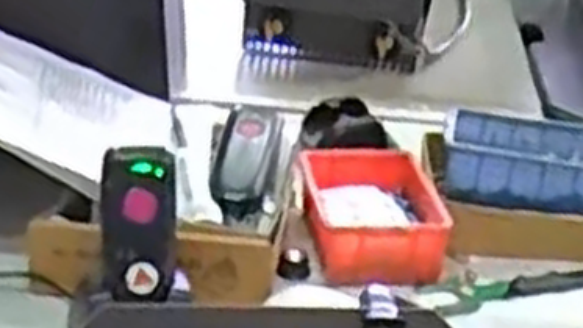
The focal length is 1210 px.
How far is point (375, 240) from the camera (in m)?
0.96
